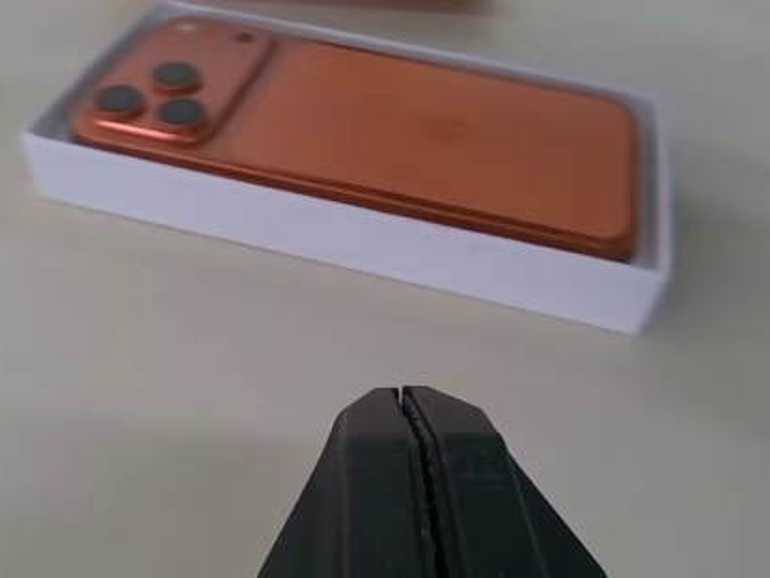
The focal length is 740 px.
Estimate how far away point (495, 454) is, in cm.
7.4
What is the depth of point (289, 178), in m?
0.19
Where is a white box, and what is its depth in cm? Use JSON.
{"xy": [511, 273], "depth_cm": 19.0}
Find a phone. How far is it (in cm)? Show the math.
Location: (450, 146)
Edges: (111, 72), (639, 183)
Span in the image = sqrt((639 - 111)**2 + (183 - 72)**2) = 540 px
Real span ~ 15.7 cm
Depth = focal length * real span / span in the image = 740 * 15.7 / 540 = 21.5 cm
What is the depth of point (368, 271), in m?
0.20
